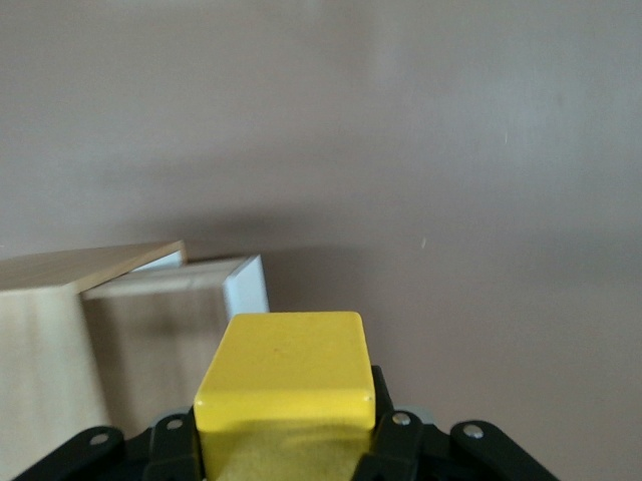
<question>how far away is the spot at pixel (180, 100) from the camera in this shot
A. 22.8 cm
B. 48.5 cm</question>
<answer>B</answer>
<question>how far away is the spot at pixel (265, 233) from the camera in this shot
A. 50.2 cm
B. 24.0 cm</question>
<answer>A</answer>
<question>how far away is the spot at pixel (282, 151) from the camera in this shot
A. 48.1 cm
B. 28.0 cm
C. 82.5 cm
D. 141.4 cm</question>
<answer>A</answer>
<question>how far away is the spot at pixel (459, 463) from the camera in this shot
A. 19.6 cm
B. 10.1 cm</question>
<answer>B</answer>
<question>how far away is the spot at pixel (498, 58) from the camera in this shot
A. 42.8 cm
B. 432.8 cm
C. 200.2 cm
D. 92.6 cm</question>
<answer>A</answer>
